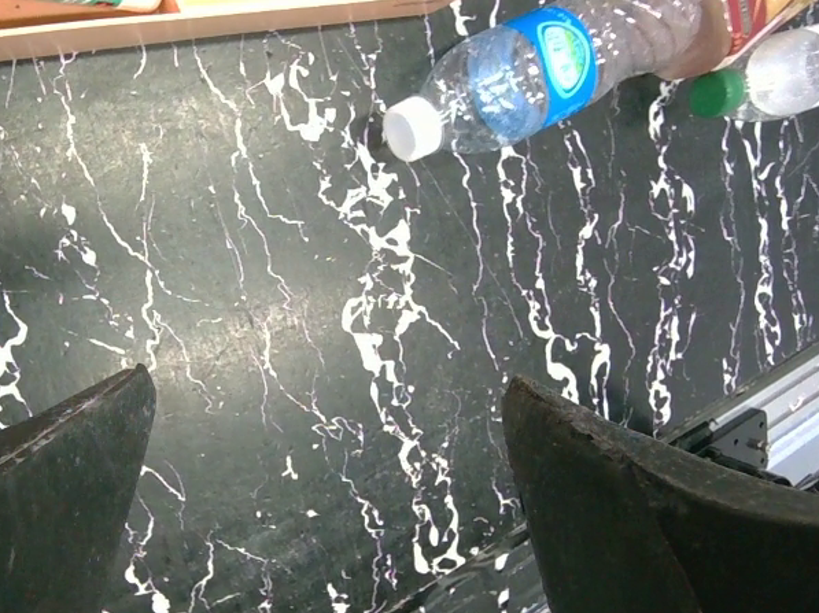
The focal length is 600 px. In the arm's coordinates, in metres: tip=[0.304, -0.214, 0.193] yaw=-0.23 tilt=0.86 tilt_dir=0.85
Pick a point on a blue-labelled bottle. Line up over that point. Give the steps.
Blue-labelled bottle: at (526, 71)
Spot straight below the gripper: (167, 303)
Error right in the image ~ 0.174 m
Error up in the image ~ 0.120 m
Image right, in the arm's axes = (cos(yaw), sin(yaw)) = (cos(-0.23), sin(-0.23)) = (0.974, -0.228)
Image up, in the arm's axes = (-sin(yaw), cos(yaw)) = (0.228, 0.974)
Move = error right * image right + error up * image up = 0.174 * (0.974, -0.228) + 0.120 * (0.228, 0.974) = (0.197, 0.077) m
Target = tip + move = (0.304, -0.214) + (0.197, 0.077) = (0.501, -0.137) m
Length of the move = sqrt(0.197**2 + 0.077**2) = 0.212 m
Lined up before the move (within 0.02 m)? 0.212 >= 0.02, so no
